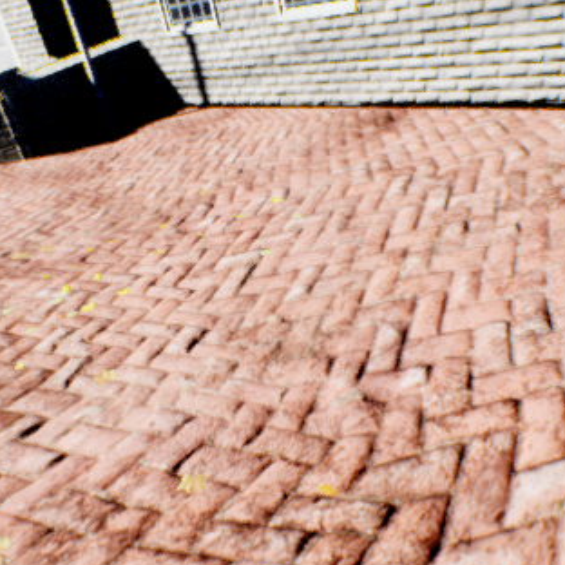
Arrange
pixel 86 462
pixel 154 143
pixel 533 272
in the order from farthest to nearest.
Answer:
pixel 154 143 > pixel 533 272 > pixel 86 462

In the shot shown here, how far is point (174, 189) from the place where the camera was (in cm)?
560

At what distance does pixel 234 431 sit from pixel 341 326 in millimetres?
928

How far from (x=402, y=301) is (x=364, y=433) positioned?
103 cm

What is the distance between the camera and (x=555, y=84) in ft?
17.9

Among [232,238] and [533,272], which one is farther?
[232,238]

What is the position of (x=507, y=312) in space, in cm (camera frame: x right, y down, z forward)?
(116, 16, 320)

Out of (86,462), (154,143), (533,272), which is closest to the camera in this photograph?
(86,462)

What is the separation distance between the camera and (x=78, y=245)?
4.78 meters

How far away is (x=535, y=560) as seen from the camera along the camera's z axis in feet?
6.69

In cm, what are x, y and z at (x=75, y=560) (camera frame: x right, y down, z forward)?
(-82, 110, 219)

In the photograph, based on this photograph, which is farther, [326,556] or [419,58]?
[419,58]

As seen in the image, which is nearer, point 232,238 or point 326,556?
point 326,556

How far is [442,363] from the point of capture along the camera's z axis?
9.61ft

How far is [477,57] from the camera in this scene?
18.8ft

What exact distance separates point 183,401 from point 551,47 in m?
4.53

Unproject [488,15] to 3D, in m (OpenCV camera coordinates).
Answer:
(1.81, -2.40, 5.48)

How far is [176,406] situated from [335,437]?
820 mm

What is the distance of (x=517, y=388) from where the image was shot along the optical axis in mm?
2719

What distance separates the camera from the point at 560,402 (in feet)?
8.57

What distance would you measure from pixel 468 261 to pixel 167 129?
16.7 ft

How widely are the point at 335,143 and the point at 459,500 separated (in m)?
4.28

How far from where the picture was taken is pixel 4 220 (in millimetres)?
5513
